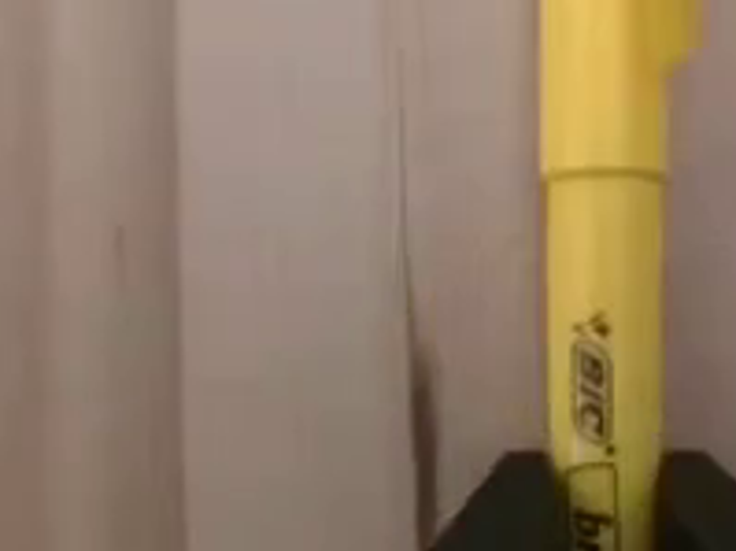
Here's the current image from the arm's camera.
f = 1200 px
From the look of it, the surface at (578, 464) is 0.093 meters from the camera.
The camera sees the surface at (49, 323) at a depth of 0.102 meters.
The straight-line distance between the surface at (578, 464) and the surface at (401, 504) is 0.015 meters.
In the real scene, the surface at (527, 271) and the surface at (94, 49) are separated by 0.040 meters, point to point.
Along the camera's viewing axis, the surface at (101, 282) is 0.101 meters out.
The surface at (401, 504) has a depth from the camera of 0.098 meters.
The depth of the surface at (527, 271) is 0.098 meters.
Relative to the camera, the surface at (364, 279) sits at a depth of 0.099 meters.
